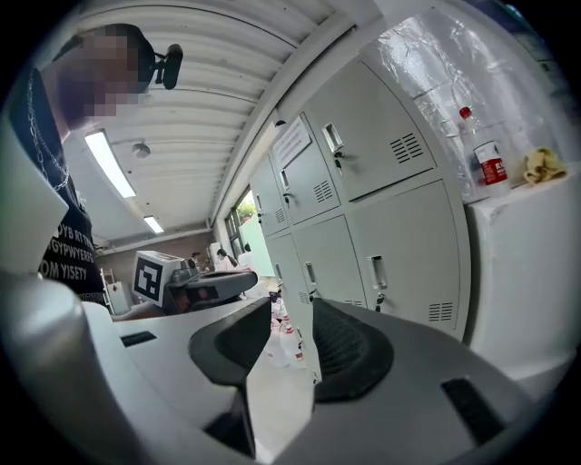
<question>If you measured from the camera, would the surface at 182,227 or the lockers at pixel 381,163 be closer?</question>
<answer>lockers at pixel 381,163</answer>
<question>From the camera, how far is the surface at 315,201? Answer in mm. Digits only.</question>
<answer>515</answer>
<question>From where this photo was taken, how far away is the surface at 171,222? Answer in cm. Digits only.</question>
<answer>349</answer>
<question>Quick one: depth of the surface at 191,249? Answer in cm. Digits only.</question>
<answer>394</answer>
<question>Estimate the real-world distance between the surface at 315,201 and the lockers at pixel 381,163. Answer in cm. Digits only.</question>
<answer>26</answer>
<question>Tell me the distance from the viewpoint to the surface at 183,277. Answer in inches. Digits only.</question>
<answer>7</answer>
